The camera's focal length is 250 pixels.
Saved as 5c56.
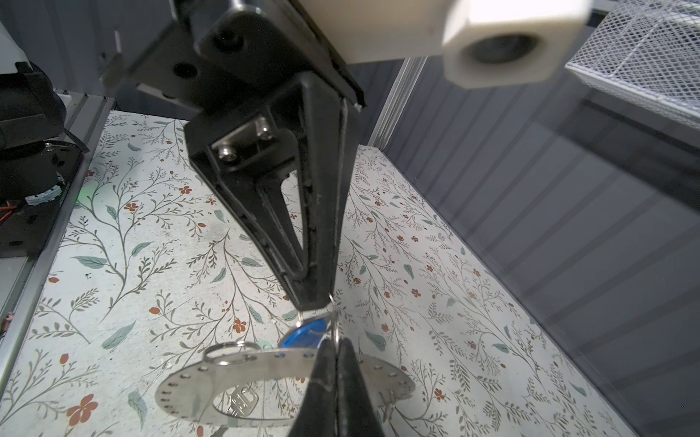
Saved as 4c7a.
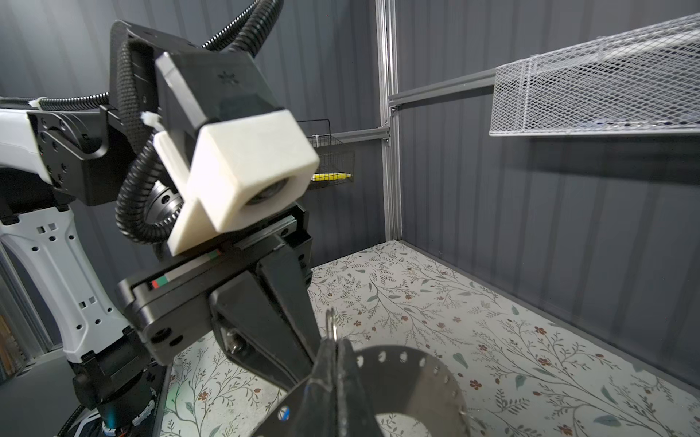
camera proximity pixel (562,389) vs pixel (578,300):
Pixel (562,389).
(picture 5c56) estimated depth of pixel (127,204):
35.6 cm.
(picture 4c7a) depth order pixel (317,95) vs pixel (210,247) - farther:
Pixel (317,95).
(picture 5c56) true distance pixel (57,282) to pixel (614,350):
80.2 cm.
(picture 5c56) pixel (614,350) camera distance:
41.9 cm.
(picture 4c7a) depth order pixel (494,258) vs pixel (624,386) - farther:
Pixel (494,258).
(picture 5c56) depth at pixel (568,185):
46.6 cm.
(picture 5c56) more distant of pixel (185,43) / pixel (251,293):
Pixel (251,293).
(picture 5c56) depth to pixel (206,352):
23.7 cm.
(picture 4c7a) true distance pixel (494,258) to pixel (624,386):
29.4 cm.
